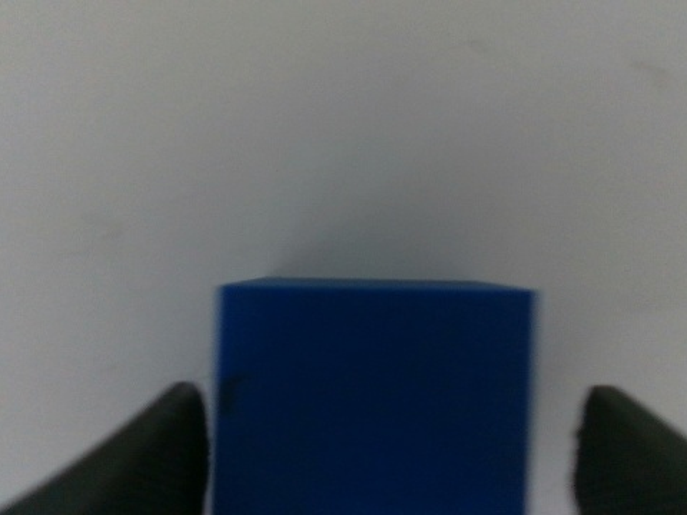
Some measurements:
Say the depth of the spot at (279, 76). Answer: 15.3 cm
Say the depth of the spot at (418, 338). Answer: 9.9 cm
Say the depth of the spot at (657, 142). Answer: 15.4 cm
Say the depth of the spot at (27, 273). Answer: 15.1 cm
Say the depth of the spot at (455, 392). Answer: 9.9 cm
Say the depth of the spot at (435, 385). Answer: 9.9 cm
